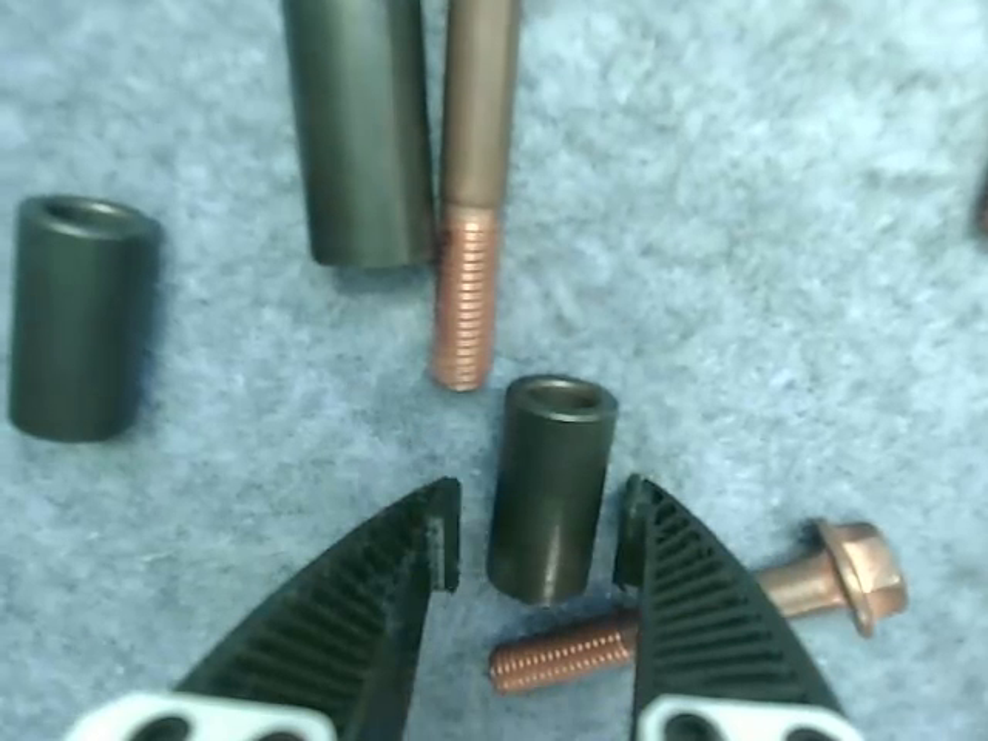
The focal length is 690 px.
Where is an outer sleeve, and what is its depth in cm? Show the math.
Position in the image: (81, 318)
Opposite edges: (76, 440), (92, 200)
Size in the image = sqrt((92 - 76)^2 + (440 - 200)^2) = 241 px
Actual size ≈ 3.6 cm
Distance = focal length * actual size / size in the image = 690 * 3.6 / 241 = 10.3 cm
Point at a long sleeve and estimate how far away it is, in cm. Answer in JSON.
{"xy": [360, 124], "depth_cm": 8.7}
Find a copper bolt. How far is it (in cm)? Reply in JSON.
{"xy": [801, 585], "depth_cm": 11.8}
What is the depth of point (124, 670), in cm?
14.2
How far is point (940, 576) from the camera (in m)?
0.127
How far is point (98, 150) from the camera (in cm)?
10.4
